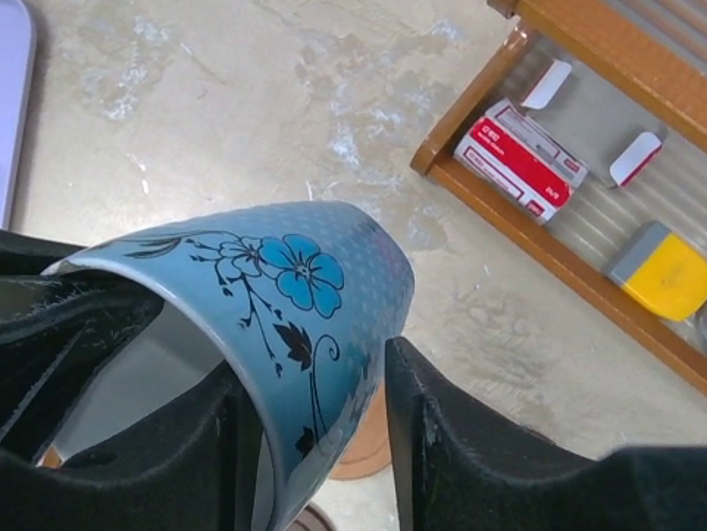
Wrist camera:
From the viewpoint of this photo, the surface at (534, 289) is 0.369 metres away.
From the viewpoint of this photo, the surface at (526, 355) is 0.366 metres away.
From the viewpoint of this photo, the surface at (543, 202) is 0.336 metres away.
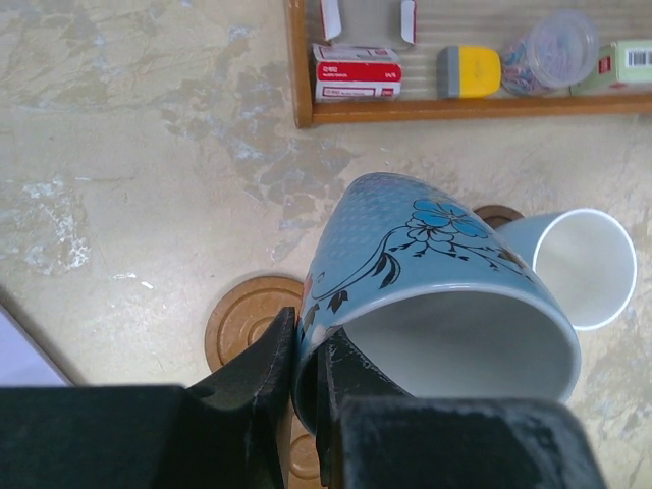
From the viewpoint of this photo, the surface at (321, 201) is 0.349 metres away.
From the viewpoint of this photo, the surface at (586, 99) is 0.363 metres away.
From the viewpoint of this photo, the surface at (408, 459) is 0.031 metres away.
